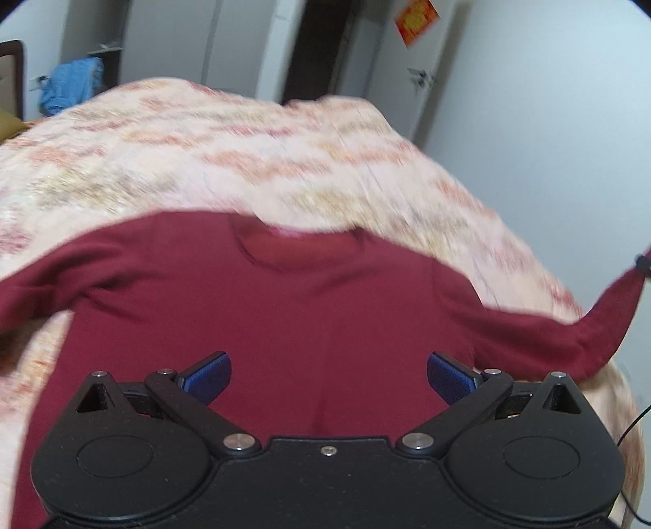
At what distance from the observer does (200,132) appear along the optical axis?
708mm

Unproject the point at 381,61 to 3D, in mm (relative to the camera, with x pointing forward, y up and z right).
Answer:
(2156, 1929, 447)

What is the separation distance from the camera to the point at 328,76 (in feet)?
11.587

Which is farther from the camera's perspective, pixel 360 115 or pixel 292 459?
pixel 360 115

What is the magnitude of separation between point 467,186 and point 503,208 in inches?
14.89

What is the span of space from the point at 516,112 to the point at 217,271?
76.93 inches

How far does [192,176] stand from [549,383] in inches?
21.41

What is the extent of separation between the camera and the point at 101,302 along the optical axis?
0.737 feet

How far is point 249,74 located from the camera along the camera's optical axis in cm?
208.8

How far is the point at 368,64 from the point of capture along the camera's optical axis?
3034mm

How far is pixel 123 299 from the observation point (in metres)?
0.238

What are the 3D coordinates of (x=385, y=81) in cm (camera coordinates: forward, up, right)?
(215.0, 168.3, 46.3)

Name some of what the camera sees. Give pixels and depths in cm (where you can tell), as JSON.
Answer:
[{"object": "dark headboard", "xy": [12, 77]}, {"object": "bed", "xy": [284, 162], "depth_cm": 60.1}, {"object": "red paper", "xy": [416, 16]}, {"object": "blue cloth", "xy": [70, 85]}, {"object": "peach floral quilt", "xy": [195, 134], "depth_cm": 69.1}, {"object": "white door", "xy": [419, 77], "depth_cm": 176.9}]

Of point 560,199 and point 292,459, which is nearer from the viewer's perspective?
point 292,459

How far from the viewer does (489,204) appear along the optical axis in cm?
173.0

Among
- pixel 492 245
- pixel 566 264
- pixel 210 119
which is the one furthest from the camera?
pixel 566 264

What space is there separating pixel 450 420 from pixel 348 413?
15.8 cm

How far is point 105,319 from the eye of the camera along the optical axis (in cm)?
21.5
